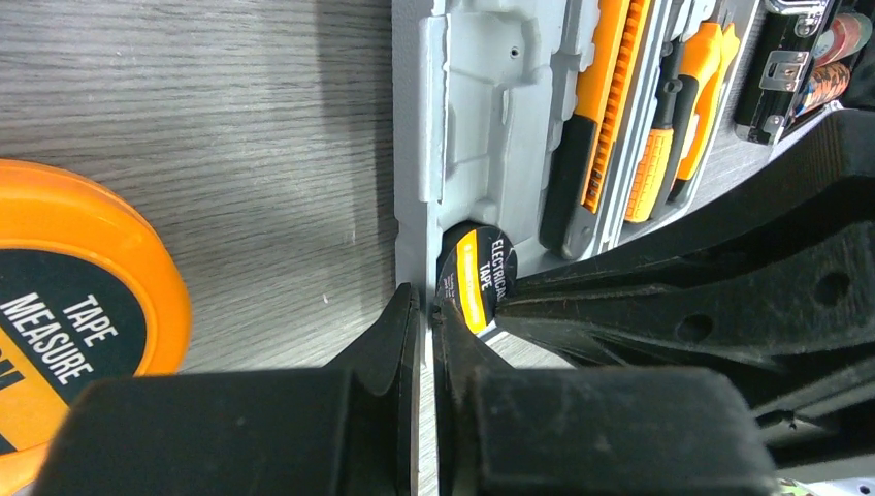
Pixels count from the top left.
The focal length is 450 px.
Operator: If you tore the picture into two strips with a vertical tear separating the black-and-yellow electrical tape roll seen at 475,279 from the orange tape measure seen at 62,300, which strip would the black-and-yellow electrical tape roll seen at 475,279 be on, the left or right strip?
Robot: right
Operator: As the camera sees it, on which side, left or right, is the black-and-yellow electrical tape roll seen at 475,279 free to be touched without a sideways swipe also catching the orange tape measure seen at 62,300?
Robot: right
Operator: Which of the orange tape measure seen at 62,300 or the black-and-yellow electrical tape roll seen at 475,279 could the wrist camera touch with a shorter straight move?
Robot: the orange tape measure
